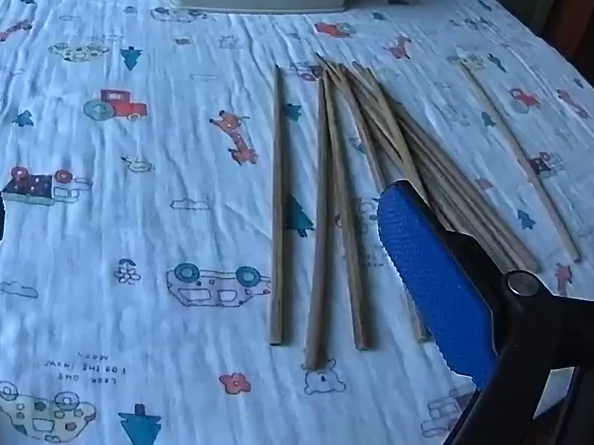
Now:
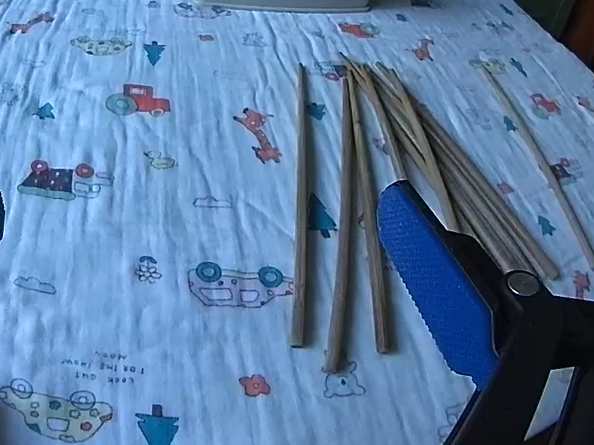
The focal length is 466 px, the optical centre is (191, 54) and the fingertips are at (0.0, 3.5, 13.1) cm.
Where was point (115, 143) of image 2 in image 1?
[93, 148]
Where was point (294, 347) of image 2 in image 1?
[273, 345]
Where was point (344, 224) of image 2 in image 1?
[321, 223]
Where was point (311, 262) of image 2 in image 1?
[289, 261]
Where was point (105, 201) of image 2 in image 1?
[84, 205]
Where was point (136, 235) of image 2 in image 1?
[115, 238]
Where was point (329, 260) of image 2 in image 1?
[306, 259]
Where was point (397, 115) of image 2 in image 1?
[373, 114]
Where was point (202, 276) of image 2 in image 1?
[180, 277]
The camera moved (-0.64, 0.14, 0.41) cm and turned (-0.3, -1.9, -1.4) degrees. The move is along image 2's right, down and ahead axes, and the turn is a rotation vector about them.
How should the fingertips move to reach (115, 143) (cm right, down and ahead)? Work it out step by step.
Match in image 1: (93, 148)
Lens distortion: small
With the camera's turn undone = (93, 148) rotated by (0.3, 1.9, 1.4) degrees = (107, 143)
Parallax in x = 107 - 115 = -8 px, too small to triangulate
Estimated depth: about 29.9 cm
Right of the camera: about -5.0 cm
Down from the camera: about 5.8 cm
Offset = (right, down, depth) - fingertips = (-5.0, 5.8, 29.9) - (0.0, 3.5, 13.1) = (-5.0, 2.3, 16.8) cm
Between the fingers? no
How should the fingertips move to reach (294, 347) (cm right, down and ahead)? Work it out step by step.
Match in image 1: (273, 345)
Lens distortion: too large to triangulate
Estimated depth: about 18.8 cm
Right of the camera: about 5.0 cm
Down from the camera: about 14.1 cm
Offset = (right, down, depth) - fingertips = (5.0, 14.1, 18.8) - (0.0, 3.5, 13.1) = (5.0, 10.6, 5.7) cm
Between the fingers? no
